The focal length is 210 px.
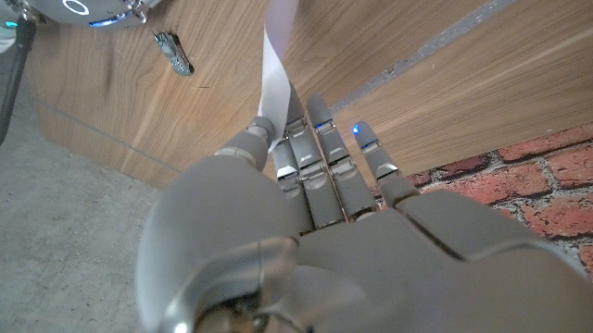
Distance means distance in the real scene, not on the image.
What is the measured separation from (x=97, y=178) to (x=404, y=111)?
0.920 meters

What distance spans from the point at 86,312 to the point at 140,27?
737 millimetres

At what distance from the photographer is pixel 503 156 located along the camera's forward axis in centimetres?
38.9

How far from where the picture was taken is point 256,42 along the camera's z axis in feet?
1.016

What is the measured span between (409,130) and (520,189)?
0.197m

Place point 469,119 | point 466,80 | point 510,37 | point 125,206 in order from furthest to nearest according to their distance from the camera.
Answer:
point 125,206
point 469,119
point 466,80
point 510,37

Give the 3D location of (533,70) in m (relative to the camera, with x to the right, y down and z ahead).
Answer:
(0.332, -0.128, 0.284)

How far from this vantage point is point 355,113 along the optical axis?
0.384m

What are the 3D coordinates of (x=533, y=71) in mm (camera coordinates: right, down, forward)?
(333, -127, 285)

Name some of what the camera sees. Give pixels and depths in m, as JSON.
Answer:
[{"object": "tiny car", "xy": [173, 52], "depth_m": 0.326}]

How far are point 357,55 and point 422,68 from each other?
0.098 meters

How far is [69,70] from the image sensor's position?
0.411 m

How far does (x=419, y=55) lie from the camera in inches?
11.42

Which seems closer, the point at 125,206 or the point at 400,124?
the point at 400,124

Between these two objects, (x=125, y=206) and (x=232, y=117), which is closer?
(x=232, y=117)

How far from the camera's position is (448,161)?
0.446 metres

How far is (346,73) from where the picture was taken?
12.86 inches

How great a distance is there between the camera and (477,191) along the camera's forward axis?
392 millimetres
